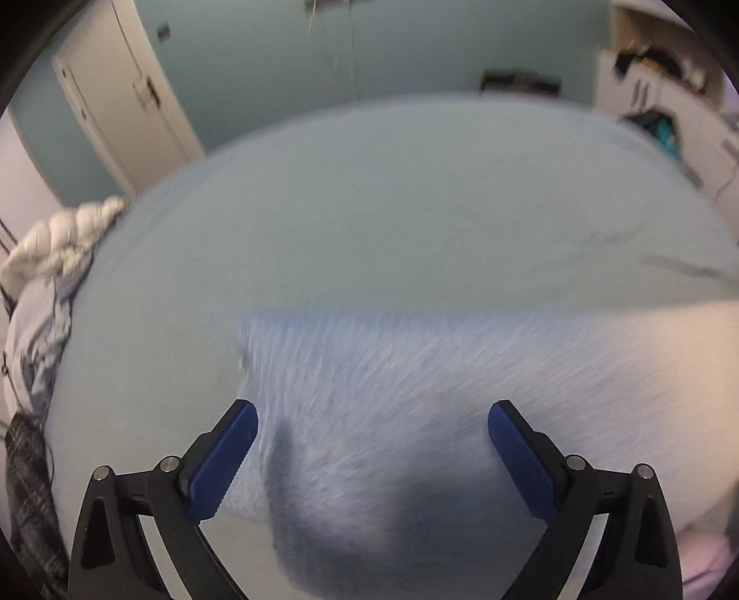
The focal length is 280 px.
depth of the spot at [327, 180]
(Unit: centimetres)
Around 33.7 centimetres
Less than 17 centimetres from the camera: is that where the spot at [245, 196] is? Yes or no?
No
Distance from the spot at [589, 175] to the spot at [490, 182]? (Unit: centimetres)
Around 17.4 centimetres
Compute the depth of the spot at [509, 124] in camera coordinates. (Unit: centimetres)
Around 38.2 centimetres
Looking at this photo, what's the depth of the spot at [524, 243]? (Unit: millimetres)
Around 235 millimetres
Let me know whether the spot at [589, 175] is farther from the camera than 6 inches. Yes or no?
Yes
